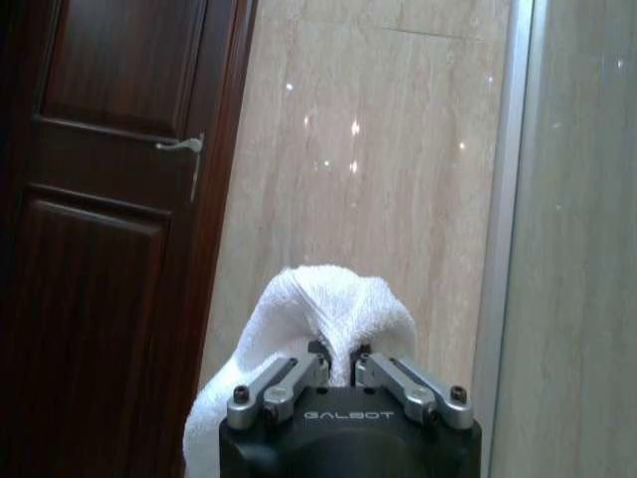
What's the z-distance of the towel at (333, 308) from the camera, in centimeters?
About 20.9 centimeters.
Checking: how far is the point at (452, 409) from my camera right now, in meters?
Somewhere near 0.126 meters.
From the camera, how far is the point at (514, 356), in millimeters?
Maybe 505 millimeters.
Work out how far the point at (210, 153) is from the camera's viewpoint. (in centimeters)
Depth: 63.8 centimeters.
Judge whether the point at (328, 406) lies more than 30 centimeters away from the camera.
no
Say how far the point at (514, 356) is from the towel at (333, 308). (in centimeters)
Just about 42.8 centimeters.
